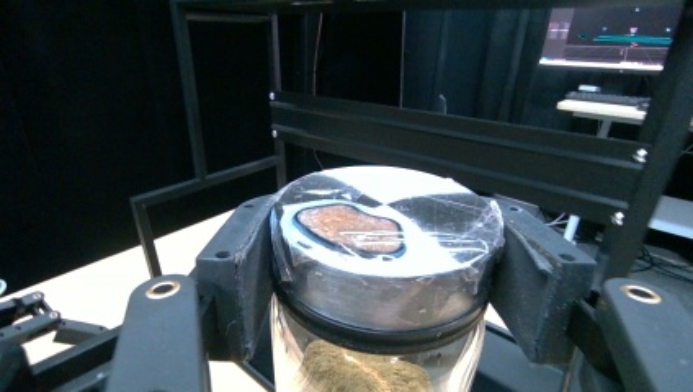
Q: I'd like to know how much farther pixel <523, 97> is than pixel <397, 33> from where the camera is.
A: 65 cm
Q: camera to the jar at <384, 270> distance pls
A: 7 cm
Q: Can you tell me whether pixel <643, 40> or pixel <494, 62> is closer to the camera?
A: pixel <643, 40>
Q: What's the z-distance of pixel <577, 95> from the camera?
A: 155 cm
Q: What's the range from the camera to pixel <587, 46>?
A: 166 cm
Q: Pixel <30, 159>: less than 70 cm from camera? (yes/no)
A: no
